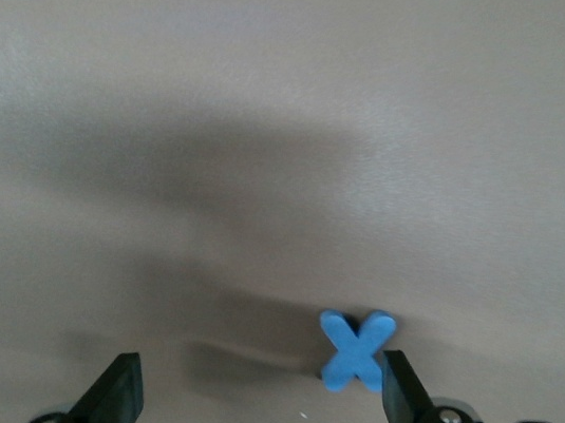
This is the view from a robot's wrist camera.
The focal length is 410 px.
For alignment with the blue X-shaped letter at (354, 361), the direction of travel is right.
